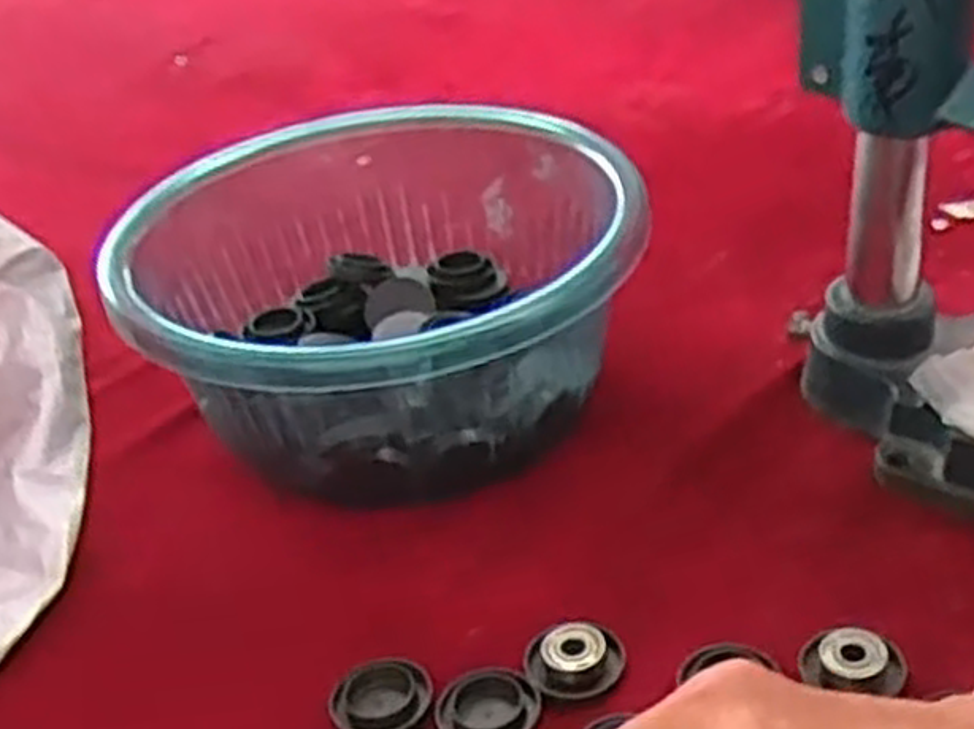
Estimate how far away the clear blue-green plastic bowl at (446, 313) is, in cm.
48.9
